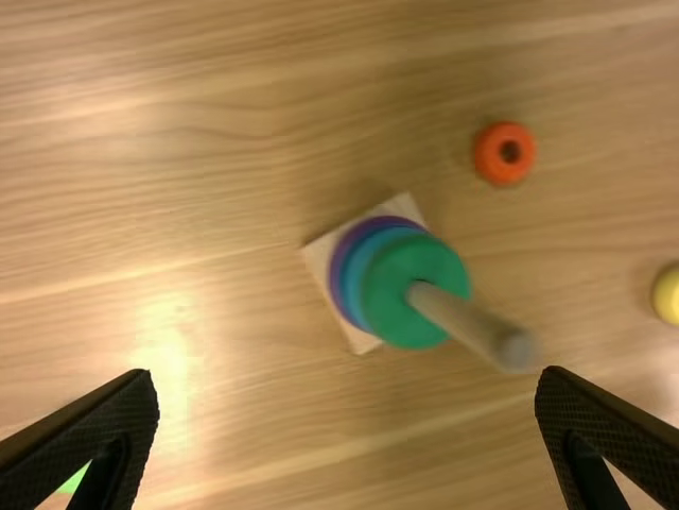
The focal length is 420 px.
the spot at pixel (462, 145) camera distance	30.2 centimetres
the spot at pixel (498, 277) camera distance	31.6 centimetres
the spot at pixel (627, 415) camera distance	6.5 centimetres
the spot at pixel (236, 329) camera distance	29.1 centimetres
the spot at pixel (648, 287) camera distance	33.7 centimetres
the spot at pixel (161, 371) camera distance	28.6 centimetres
